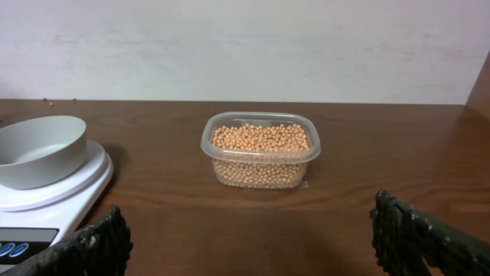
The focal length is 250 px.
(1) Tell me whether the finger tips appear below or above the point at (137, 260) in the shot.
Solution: Above.
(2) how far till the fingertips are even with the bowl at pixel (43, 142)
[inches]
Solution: 9.8 inches.
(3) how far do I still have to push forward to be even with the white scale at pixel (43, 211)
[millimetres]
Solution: 150 millimetres.
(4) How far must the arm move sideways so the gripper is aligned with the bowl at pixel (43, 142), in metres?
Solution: Left by 0.292 metres.
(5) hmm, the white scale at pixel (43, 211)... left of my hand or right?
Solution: Left.
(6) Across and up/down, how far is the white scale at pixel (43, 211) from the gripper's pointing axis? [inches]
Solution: Left by 9.2 inches and down by 5.0 inches.
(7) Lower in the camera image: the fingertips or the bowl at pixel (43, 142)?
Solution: The fingertips.
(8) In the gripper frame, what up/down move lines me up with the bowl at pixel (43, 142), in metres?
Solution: Down by 0.085 metres.
